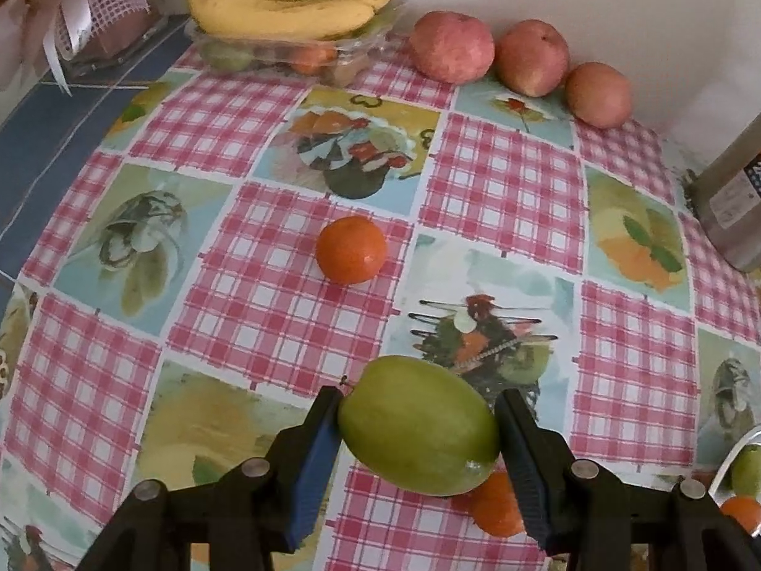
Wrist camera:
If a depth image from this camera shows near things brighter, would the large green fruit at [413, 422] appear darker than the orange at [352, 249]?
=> no
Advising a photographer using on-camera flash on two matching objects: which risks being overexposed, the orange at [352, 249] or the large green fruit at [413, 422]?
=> the large green fruit
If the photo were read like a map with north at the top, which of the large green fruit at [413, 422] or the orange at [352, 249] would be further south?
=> the large green fruit
